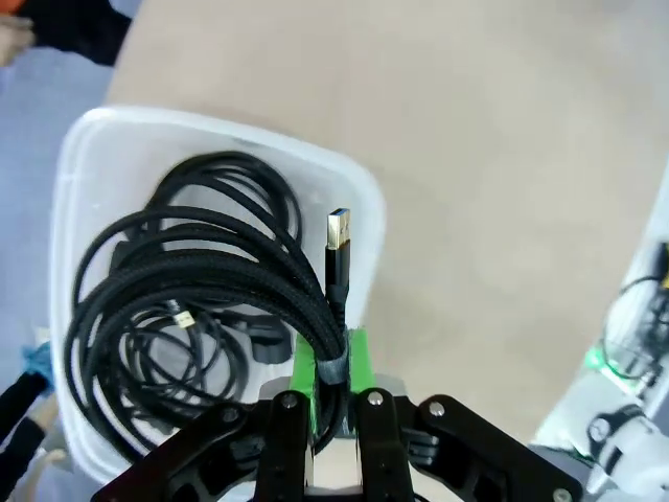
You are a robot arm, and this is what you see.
1. How far off is the surface at column 653, row 255 from whoever took this picture?
52.1 centimeters
2. Camera-to-surface at column 293, row 32 range?
28.2 centimeters
3. How far off is the surface at column 420, row 363 from whoever took this picture?
37.6 centimeters
4. I'd like the distance from the camera to the surface at column 578, row 95.
30.3 centimeters
5. In terms of depth, which comes first from the camera: the surface at column 86, row 173 or the surface at column 110, row 29?
the surface at column 86, row 173
6. Could you estimate how far the surface at column 456, row 265 is from the camera?
34.7 centimeters
7. Determine the distance from the surface at column 293, row 32 to the surface at column 578, row 95.
28.5 centimeters
